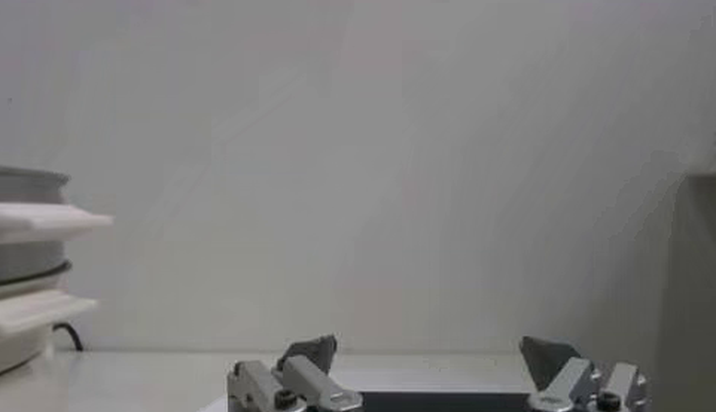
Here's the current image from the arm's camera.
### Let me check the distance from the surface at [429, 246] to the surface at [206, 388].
0.34 m

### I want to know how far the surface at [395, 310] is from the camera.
0.69 m

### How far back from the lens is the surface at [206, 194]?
0.68 m

